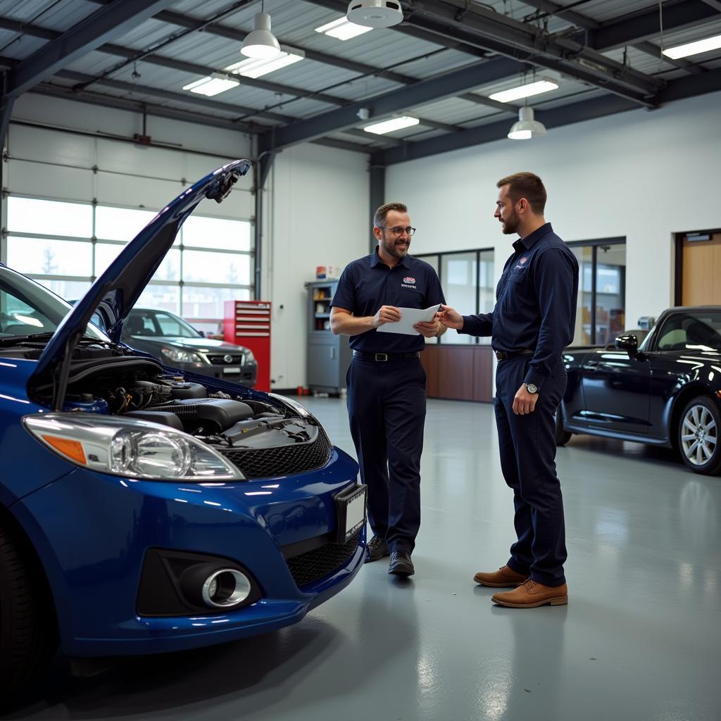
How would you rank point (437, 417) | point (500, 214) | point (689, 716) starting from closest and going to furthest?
point (689, 716), point (500, 214), point (437, 417)

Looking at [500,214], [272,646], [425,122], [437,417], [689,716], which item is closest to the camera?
[689,716]

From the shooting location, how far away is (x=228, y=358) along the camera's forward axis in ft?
32.4

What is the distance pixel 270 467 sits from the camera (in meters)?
2.22

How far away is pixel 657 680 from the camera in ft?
7.43

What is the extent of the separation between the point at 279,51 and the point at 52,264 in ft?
17.5

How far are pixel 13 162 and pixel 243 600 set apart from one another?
34.4 ft

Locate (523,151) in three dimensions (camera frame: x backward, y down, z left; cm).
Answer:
(-1227, -326, -255)

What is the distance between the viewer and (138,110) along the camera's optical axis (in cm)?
1212

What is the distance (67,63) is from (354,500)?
8595mm

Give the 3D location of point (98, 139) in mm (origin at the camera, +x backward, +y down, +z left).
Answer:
(-11688, -3295, 3902)

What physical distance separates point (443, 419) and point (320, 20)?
4.95 m

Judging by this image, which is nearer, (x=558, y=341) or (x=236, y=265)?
(x=558, y=341)

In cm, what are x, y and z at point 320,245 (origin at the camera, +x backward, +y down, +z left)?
(-1416, -208, 73)

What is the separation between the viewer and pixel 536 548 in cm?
295

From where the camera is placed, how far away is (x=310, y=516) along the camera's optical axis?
2.18 m

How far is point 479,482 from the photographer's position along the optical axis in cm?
542

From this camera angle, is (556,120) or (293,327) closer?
(556,120)

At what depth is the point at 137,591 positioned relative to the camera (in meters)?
1.89

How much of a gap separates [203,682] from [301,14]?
8079 mm

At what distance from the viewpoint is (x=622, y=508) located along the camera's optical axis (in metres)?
4.68

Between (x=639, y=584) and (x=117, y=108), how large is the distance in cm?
1103

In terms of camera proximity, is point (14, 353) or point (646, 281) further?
point (646, 281)
